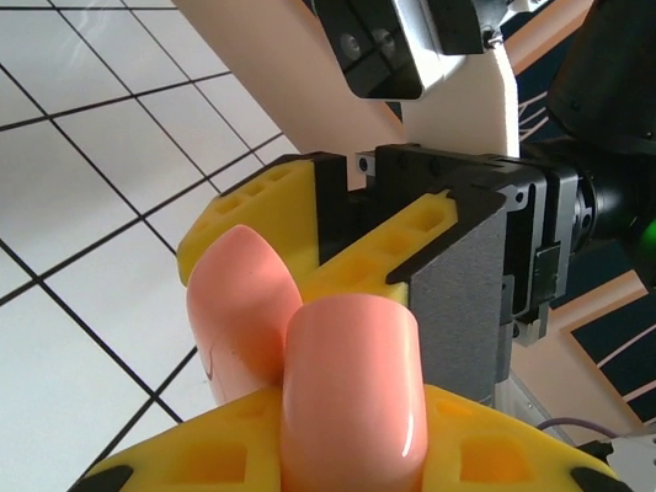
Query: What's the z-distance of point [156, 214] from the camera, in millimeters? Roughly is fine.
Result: About 396 mm.
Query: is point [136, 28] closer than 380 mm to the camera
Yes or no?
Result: no
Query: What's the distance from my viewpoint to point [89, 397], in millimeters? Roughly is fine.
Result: That's 283 mm.
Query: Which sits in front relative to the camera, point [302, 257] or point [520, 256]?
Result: Point [520, 256] is closer to the camera.
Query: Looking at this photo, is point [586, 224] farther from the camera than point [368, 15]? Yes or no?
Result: yes
